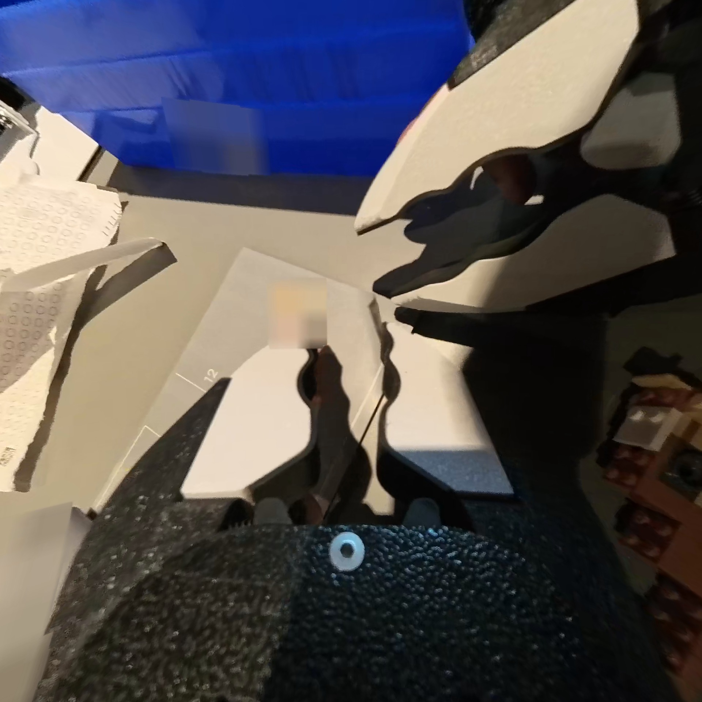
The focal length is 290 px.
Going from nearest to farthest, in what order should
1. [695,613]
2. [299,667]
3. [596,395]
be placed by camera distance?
[299,667], [695,613], [596,395]

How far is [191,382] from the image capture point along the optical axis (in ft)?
0.585

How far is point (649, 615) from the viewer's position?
4.08 inches

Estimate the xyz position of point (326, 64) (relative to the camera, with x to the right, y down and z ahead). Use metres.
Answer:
(-0.010, -0.120, 0.123)

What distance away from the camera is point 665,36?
7.1cm

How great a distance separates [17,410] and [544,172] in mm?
347

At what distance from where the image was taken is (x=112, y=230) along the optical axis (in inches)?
9.20

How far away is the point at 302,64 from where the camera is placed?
0.126 metres

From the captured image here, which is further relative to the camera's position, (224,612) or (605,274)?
(605,274)

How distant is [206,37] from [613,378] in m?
0.228

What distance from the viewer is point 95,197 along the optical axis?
23.7cm

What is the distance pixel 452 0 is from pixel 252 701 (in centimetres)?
17.0

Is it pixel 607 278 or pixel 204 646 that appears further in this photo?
pixel 607 278

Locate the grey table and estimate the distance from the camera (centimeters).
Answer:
[212,216], 21.6 centimeters

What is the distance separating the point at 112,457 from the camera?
7.15 inches

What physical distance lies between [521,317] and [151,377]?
22.1cm

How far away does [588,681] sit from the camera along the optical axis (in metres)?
0.037

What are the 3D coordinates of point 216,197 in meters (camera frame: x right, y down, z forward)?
(-0.100, -0.114, 0.220)
